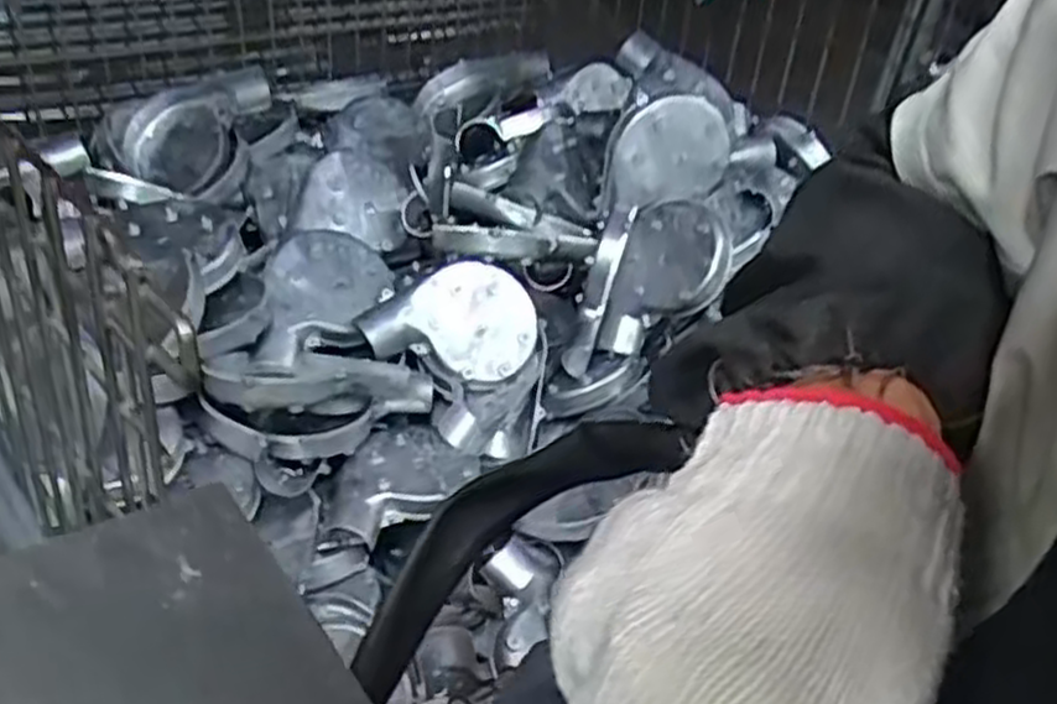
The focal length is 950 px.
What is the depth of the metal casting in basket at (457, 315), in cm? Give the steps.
Edge pixels: (355, 323), (538, 323)
True size ≈ 20.9 cm
Apparent size = 538 - 355 = 183 px
Distance from the camera = focal length * true size / apparent size = 950 * 20.9 / 183 = 108.5 cm
